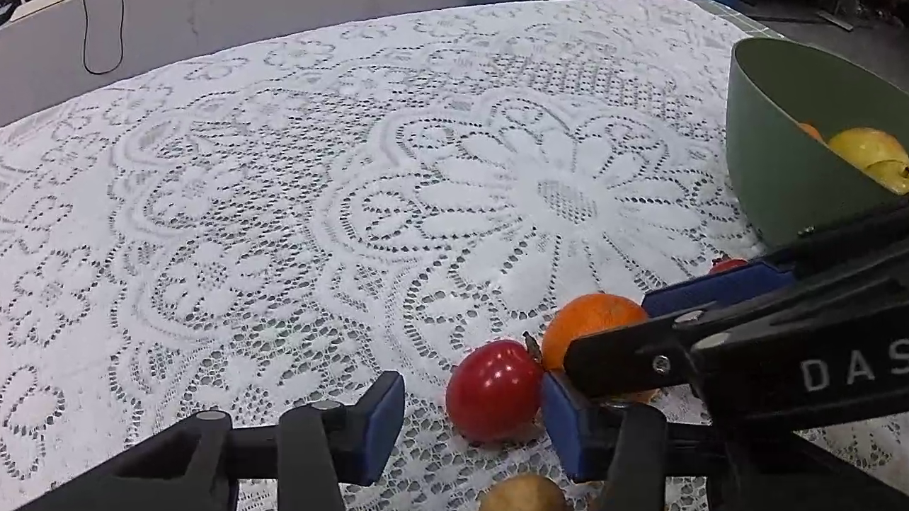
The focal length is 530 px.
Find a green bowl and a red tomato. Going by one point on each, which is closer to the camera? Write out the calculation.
Green bowl: pixel (789, 181), depth ≈ 21.0 cm
Red tomato: pixel (495, 386), depth ≈ 16.1 cm
Depths: 16.1 < 21.0
Closer to the camera: red tomato
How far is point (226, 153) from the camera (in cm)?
29.6
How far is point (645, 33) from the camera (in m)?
0.498
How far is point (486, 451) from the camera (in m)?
0.174
